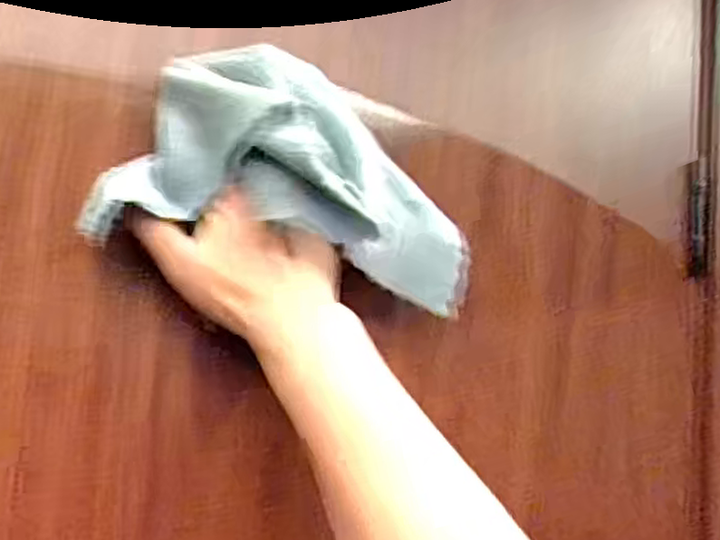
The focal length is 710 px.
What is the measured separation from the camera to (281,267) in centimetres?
40.1

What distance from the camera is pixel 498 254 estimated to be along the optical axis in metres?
0.546

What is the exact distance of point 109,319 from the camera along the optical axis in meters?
0.412

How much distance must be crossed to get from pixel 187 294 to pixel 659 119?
453 millimetres

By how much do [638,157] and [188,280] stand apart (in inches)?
16.64

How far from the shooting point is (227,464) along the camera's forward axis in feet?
1.431

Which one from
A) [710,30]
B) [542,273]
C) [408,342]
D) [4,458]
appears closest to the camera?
[4,458]

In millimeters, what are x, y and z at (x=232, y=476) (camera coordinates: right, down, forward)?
(-79, 127, 435)

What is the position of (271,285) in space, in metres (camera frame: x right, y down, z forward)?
(-0.050, 0.009, 0.396)

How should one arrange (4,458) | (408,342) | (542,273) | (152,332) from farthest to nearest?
(542,273)
(408,342)
(152,332)
(4,458)

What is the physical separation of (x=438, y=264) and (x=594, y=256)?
0.587 feet

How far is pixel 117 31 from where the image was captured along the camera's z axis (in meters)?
0.438

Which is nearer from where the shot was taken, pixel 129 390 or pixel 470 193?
pixel 129 390

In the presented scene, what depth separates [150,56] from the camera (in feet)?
1.460

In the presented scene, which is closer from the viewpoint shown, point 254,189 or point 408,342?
point 254,189

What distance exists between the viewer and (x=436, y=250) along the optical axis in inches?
18.19

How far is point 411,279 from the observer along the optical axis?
1.480 ft

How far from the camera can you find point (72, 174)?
41.4 centimetres

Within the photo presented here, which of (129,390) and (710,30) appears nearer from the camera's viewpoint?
(129,390)

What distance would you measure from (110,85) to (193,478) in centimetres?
24.5

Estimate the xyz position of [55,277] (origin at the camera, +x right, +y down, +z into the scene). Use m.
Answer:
(-0.176, 0.004, 0.403)

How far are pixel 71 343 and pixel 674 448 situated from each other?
0.467 meters
